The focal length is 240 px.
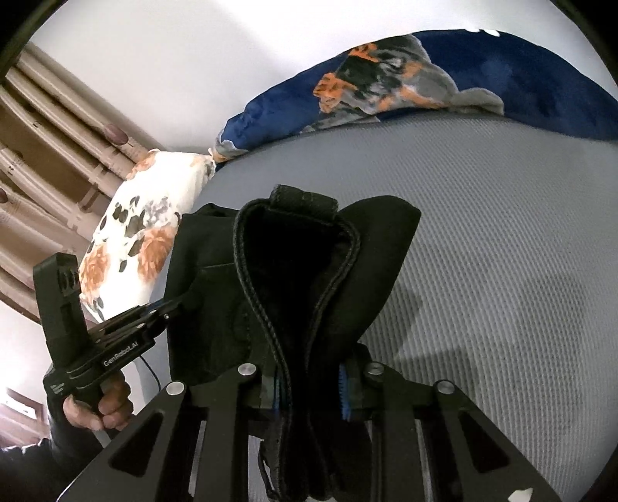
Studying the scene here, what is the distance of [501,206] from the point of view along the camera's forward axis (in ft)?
0.590

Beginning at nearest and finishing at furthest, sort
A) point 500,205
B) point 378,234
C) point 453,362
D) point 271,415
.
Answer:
1. point 271,415
2. point 378,234
3. point 453,362
4. point 500,205

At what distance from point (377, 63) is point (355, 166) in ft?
0.559

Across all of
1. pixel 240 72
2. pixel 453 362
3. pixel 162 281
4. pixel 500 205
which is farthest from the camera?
pixel 162 281

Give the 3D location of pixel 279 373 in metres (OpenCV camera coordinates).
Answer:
(-0.010, 0.039, 0.077)

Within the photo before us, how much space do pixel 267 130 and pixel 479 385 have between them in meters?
0.528

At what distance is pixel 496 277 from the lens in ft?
0.535

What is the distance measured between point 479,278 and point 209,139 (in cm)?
85.0

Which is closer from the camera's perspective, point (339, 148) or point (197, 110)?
point (339, 148)

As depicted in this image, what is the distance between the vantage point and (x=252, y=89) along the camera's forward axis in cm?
45.4

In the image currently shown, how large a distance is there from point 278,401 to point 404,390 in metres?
0.042

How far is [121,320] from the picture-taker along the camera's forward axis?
0.186 m

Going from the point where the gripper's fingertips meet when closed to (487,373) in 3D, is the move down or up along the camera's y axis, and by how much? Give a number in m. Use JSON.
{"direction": "down", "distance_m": 0.053}

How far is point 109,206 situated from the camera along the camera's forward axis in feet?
1.976

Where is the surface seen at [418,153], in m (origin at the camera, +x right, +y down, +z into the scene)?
(0.145, -0.144, 0.266)

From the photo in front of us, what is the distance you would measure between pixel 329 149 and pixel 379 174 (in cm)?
12.5

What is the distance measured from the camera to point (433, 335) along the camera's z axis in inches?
7.01

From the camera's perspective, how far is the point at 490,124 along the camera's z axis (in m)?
0.214

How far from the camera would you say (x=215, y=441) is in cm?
4.4

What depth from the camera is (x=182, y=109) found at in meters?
0.576

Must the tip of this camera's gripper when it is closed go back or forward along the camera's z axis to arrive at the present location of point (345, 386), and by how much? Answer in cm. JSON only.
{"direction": "back", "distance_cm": 5.8}

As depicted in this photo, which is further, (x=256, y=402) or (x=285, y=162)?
(x=285, y=162)

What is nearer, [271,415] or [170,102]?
[271,415]

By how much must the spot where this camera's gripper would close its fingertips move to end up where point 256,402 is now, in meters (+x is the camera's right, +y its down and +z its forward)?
(-0.018, 0.010, -0.061)

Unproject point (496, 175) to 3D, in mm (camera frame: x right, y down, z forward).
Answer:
(212, -98, 193)

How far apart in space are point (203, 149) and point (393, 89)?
0.746 metres

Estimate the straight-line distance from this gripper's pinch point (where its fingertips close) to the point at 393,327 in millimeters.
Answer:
107
